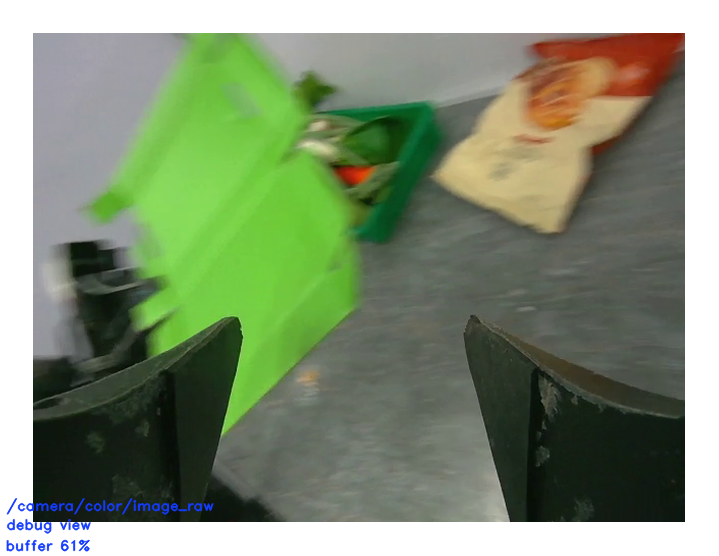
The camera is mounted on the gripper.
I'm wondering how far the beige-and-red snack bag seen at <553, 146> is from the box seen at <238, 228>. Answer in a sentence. The vector from the box seen at <238, 228> to the beige-and-red snack bag seen at <553, 146> has a length of 41.0cm.
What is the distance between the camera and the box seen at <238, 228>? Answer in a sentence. The camera is separated from the box seen at <238, 228> by 22.1cm.
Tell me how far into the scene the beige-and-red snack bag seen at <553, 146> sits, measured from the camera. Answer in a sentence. From the viewpoint of this photo, the beige-and-red snack bag seen at <553, 146> is 47.0cm away.
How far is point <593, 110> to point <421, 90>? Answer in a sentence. The vector from point <593, 110> to point <421, 90> has a length of 34.0cm.
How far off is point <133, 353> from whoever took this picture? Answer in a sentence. The z-distance from the camera to point <133, 353> is 31.8cm.
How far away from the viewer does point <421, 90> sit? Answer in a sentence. The camera sees point <421, 90> at a depth of 72.3cm.
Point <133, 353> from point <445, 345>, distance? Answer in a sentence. The vector from point <133, 353> to point <445, 345> has a length of 33.8cm.
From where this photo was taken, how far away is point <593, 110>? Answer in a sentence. From the look of it, point <593, 110> is 46.1cm from the camera.
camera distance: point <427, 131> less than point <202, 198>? Nope
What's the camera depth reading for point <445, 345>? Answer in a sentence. From the lens, point <445, 345> is about 49.3cm away.
